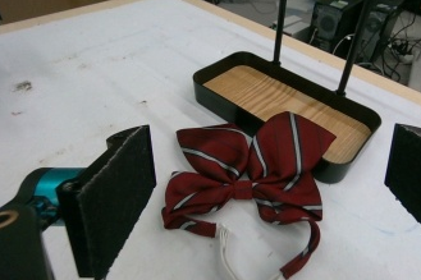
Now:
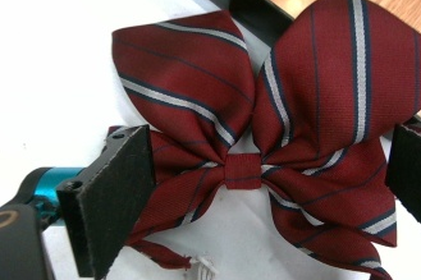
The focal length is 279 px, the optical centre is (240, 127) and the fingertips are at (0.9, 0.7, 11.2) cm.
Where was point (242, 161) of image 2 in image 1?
[242, 183]
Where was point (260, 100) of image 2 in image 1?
[251, 157]
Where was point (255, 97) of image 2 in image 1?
[249, 156]
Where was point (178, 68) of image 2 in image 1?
[211, 143]
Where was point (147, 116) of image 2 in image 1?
[194, 165]
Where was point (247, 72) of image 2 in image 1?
[245, 144]
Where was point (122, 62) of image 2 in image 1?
[183, 141]
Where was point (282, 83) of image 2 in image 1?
[261, 148]
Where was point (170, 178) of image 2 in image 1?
[204, 190]
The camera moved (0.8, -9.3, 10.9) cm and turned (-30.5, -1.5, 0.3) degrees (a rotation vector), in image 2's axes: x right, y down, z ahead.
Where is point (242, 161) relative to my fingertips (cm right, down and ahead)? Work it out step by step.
In image 1: (242, 183)
Lens distortion: small
Without the rotation = (242, 183) rotated by (30.5, 1.5, -0.3) degrees = (250, 30)
Parallax in y = 30 - 161 = -131 px
Pixels from centre = 30 - 127 = -97 px
Depth = (focal length * move down - pixels from centre * move ahead) / parallax = (279 * (-9.3) - (-97) * 10.9) / (-131) = (-2594.7 - (-1057.3)) / (-131) = -1537.4 / (-131) = 11.7 cm
Right of the camera = (x - centre x) * depth / focal length = (242 - 240) * 11.7 / 279 = 0.1 cm
Down from the camera = (y - centre y) * depth / focal length = (161 - 127) * 11.7 / 279 = 1.4 cm
From the fingertips = (right, down, depth) - fingertips = (0.1, 1.4, 11.7) - (0.9, 0.7, 11.2) = (-0.8, 0.7, 0.5) cm
Between the fingers? yes
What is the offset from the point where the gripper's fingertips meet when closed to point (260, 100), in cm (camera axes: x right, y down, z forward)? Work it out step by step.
In image 1: (251, 157)
Lens distortion: small
Without the rotation = (251, 157) rotated by (30.5, 1.5, -0.3) degrees = (260, 0)
Parallax in y = 0 - 100 = -100 px
Pixels from centre = 0 - 127 = -127 px
Depth = (focal length * move down - pixels from centre * move ahead) / parallax = (279 * (-9.3) - (-127) * 10.9) / (-100) = (-2594.7 - (-1384.3)) / (-100) = -1210.4 / (-100) = 12.1 cm
Right of the camera = (x - centre x) * depth / focal length = (260 - 240) * 12.1 / 279 = 0.9 cm
Down from the camera = (y - centre y) * depth / focal length = (100 - 127) * 12.1 / 279 = -1.2 cm
From the fingertips = (right, down, depth) - fingertips = (0.9, -1.2, 12.1) - (0.9, 0.7, 11.2) = (0.0, -1.9, 0.9) cm
Between the fingers? maybe
